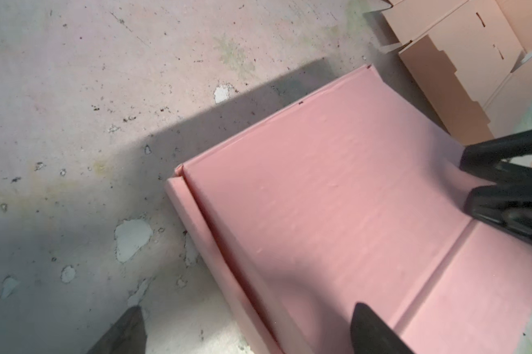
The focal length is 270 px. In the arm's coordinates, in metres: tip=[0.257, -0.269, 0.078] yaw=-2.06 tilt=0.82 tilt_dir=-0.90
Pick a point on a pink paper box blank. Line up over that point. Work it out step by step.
Pink paper box blank: at (322, 216)
Where the gripper would land: (194, 287)
Gap right in the image ≈ 0.039 m
Gap up in the image ≈ 0.033 m
Image right, in the arm's axes = (cos(yaw), sin(yaw)) = (cos(-2.06), sin(-2.06)) = (-0.470, -0.883)
Image up, in the arm's axes = (-sin(yaw), cos(yaw)) = (0.883, -0.470)
Move = gap right × image right + gap up × image up = 0.039 × (-0.470, -0.883) + 0.033 × (0.883, -0.470) = (0.011, -0.050) m
Goal = tip + move = (0.257, -0.269) + (0.011, -0.050) = (0.268, -0.319) m
Length of the move = √(0.011² + (-0.050)²) = 0.051 m
Already lined up (within 0.02 m)? 0.051 ≥ 0.02, so no
